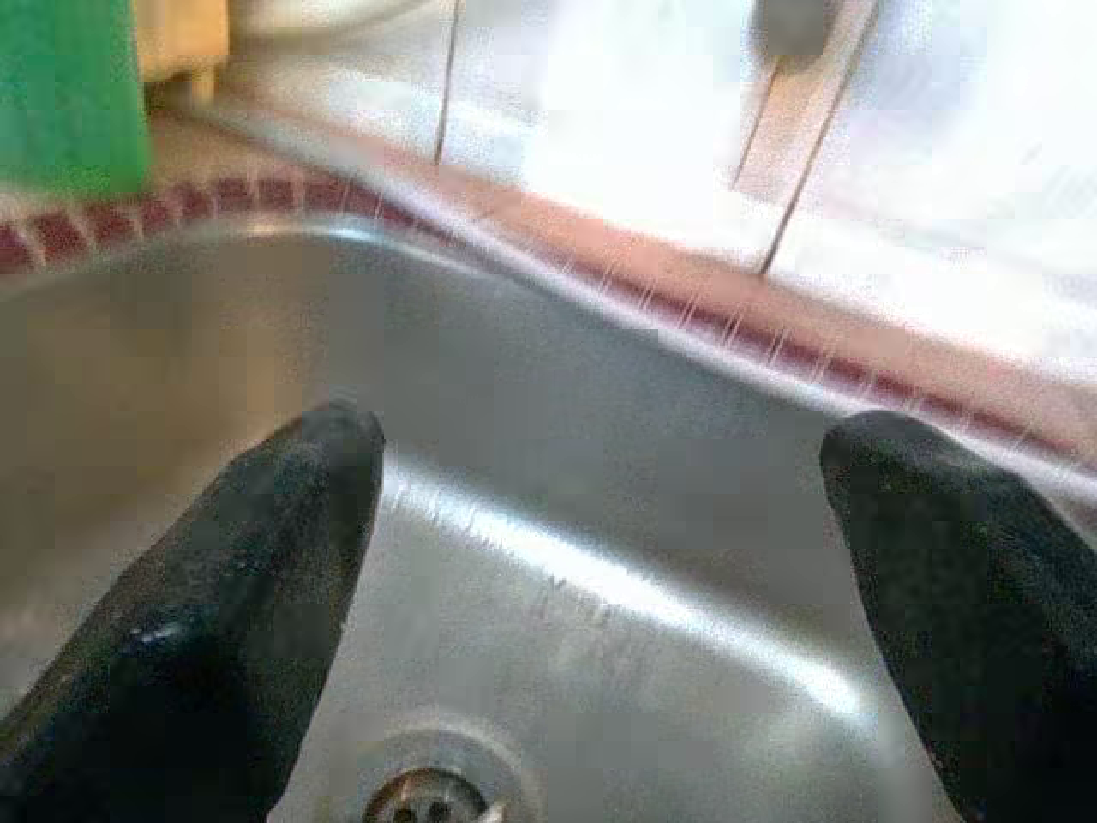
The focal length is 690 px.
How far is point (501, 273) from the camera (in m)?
0.303
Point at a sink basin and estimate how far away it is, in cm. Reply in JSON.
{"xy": [607, 624], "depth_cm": 34.1}
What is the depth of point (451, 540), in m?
0.361
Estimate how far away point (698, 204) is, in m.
0.342
